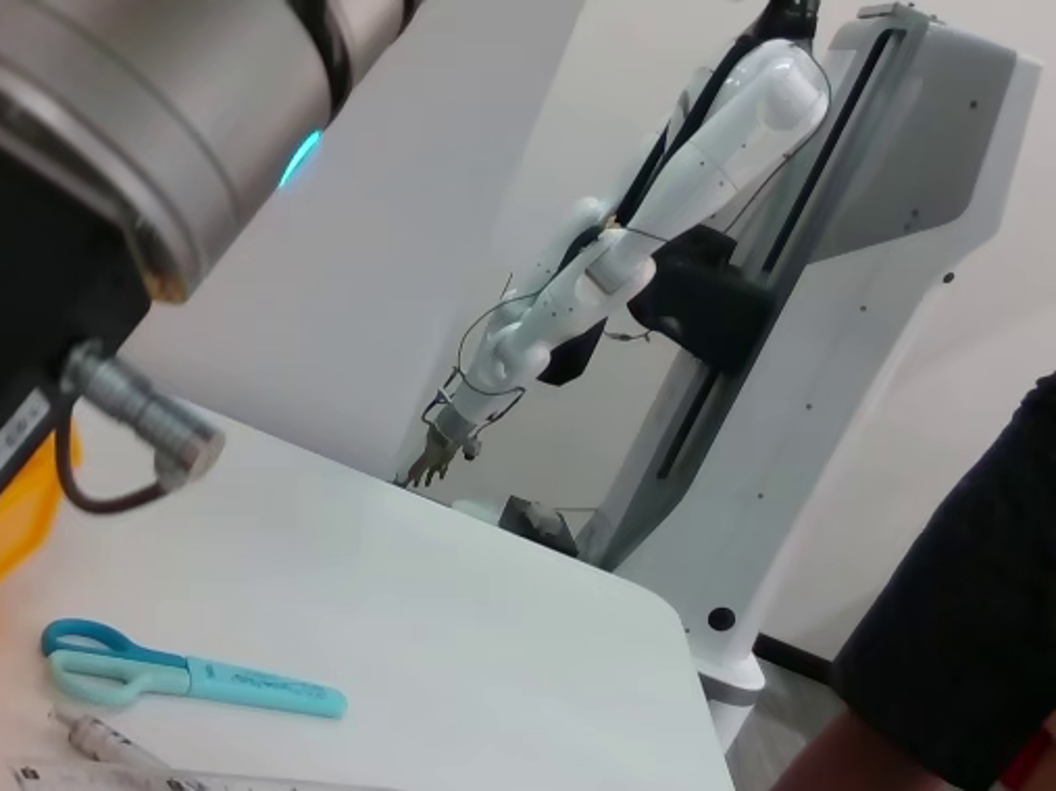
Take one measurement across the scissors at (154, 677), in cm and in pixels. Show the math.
Physical span ≈ 10.2 cm
Edge pixels: (42, 650), (297, 713)
Apparent span = √((297 − 42)² + (713 − 650)²) = 263 px
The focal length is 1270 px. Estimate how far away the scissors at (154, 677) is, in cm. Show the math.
Depth = focal length × physical span ÷ apparent span = 1270 × 10.2 ÷ 263 = 49.3 cm
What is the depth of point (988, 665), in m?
1.563
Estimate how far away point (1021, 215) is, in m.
2.676
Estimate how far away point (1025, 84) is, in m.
1.793
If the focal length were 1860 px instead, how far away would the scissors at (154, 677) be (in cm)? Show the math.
Depth = focal length × physical span ÷ apparent span = 1860 × 10.2 ÷ 263 = 72.1 cm
